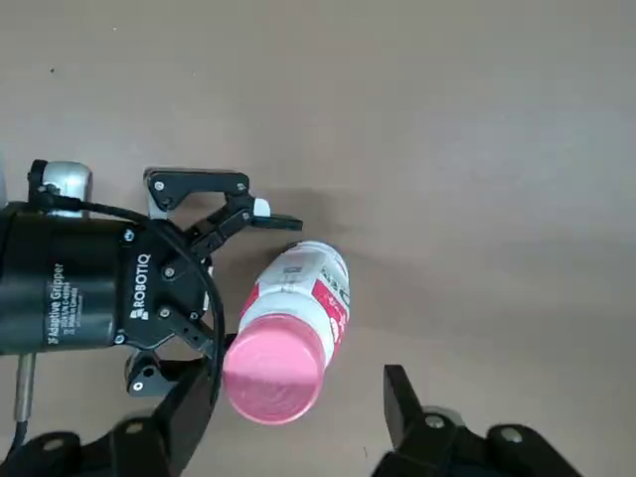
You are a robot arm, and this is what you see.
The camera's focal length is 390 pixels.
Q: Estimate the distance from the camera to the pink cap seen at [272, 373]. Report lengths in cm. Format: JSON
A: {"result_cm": 14.6}
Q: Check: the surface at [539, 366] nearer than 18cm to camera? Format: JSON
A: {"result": false}
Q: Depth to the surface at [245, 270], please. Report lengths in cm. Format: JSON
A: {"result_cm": 34.8}
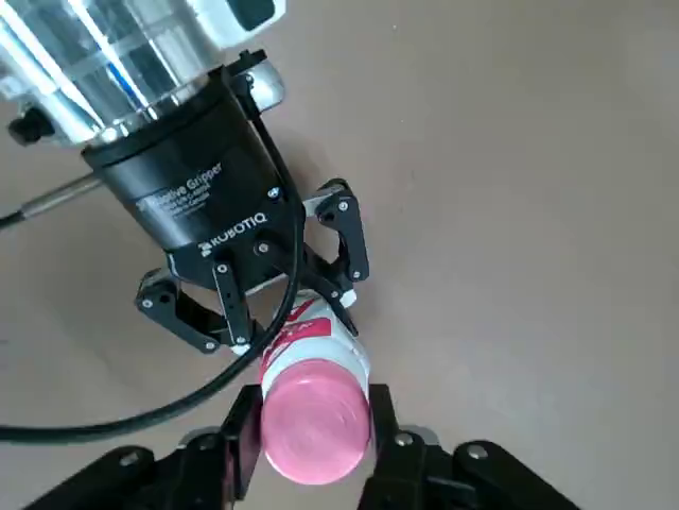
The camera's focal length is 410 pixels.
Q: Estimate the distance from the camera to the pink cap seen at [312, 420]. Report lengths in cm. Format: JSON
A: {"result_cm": 13.2}
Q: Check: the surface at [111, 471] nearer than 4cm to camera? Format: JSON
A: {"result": false}
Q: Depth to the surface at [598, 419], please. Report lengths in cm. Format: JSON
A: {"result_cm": 34.5}
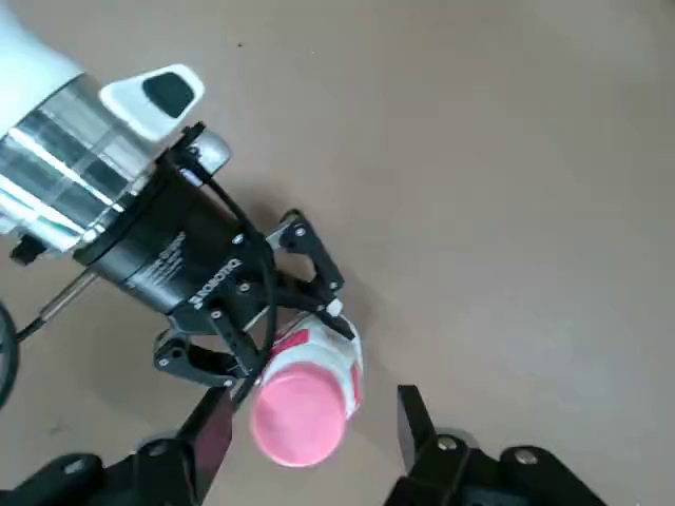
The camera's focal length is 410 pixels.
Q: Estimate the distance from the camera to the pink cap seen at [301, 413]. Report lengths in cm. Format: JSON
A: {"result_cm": 14.9}
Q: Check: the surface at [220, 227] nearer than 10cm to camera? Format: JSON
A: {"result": false}
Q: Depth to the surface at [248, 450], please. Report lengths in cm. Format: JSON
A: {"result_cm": 36.1}
